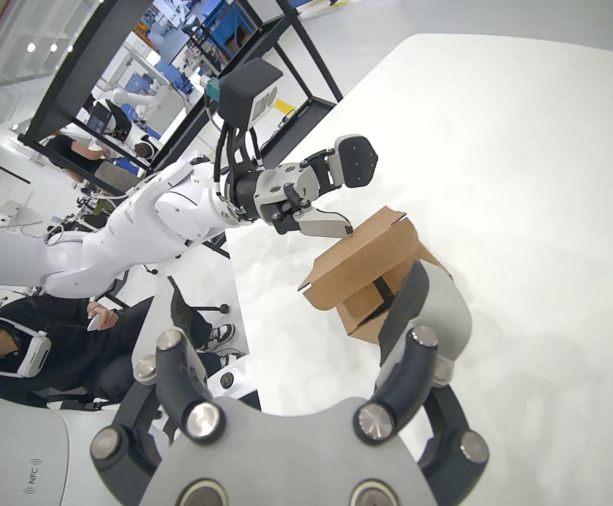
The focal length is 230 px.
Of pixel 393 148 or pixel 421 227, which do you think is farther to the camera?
pixel 393 148

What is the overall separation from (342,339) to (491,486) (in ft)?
0.543

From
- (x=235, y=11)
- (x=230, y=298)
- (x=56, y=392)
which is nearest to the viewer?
(x=56, y=392)

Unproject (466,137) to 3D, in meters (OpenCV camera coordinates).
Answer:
(0.221, -0.148, 0.280)

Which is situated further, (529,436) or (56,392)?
(56,392)

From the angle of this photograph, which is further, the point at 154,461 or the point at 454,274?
the point at 454,274

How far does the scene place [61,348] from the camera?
771mm

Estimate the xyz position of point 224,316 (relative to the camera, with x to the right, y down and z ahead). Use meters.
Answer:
(-0.398, 0.362, 1.309)

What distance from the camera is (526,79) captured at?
25.7 centimetres

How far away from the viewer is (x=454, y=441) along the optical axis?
0.063 metres

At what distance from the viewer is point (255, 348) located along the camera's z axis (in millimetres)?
344

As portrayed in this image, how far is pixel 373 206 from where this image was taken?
12.82 inches

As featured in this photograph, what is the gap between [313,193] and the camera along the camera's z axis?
272 mm

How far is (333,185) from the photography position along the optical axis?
0.281 m

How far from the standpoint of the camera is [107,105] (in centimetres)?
153.7

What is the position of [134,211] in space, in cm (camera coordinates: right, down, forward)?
(-23.4, -6.0, 33.4)

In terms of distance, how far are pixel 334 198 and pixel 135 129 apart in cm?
196.7

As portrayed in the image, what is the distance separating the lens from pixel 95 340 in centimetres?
84.1

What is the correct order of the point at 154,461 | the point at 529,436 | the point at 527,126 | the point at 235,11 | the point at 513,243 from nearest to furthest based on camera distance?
the point at 154,461 → the point at 529,436 → the point at 513,243 → the point at 527,126 → the point at 235,11

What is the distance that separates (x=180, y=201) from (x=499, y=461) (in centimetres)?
40.6

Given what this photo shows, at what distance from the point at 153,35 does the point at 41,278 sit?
3919 millimetres

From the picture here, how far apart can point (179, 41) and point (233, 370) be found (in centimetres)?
393.3

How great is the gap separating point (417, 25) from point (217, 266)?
226.2cm
